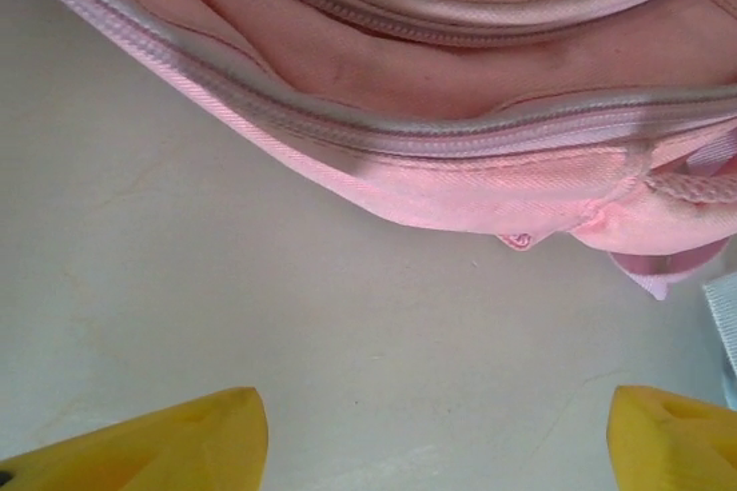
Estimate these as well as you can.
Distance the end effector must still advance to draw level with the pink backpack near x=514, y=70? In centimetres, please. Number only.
5.5

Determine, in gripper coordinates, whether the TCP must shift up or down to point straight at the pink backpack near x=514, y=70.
up

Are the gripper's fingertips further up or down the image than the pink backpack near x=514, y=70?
down

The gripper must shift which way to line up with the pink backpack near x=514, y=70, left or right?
right

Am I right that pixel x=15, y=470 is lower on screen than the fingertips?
yes

